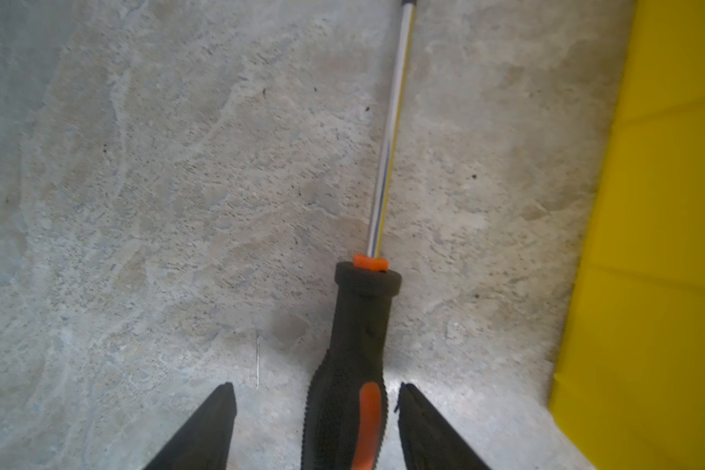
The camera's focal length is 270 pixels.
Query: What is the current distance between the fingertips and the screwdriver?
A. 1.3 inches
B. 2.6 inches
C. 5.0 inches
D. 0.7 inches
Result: D
